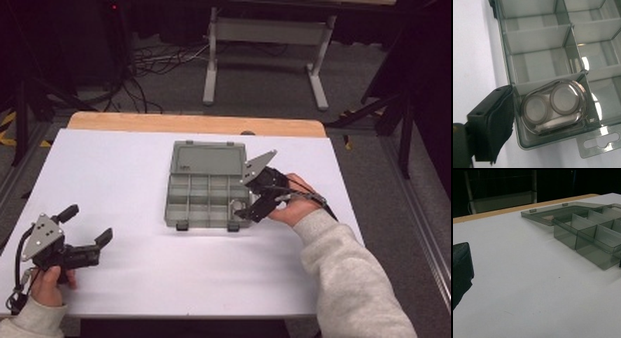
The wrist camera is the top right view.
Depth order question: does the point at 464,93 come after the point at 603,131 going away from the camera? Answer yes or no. Yes
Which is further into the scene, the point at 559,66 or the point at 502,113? point at 559,66
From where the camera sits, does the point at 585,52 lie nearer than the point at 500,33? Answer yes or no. No
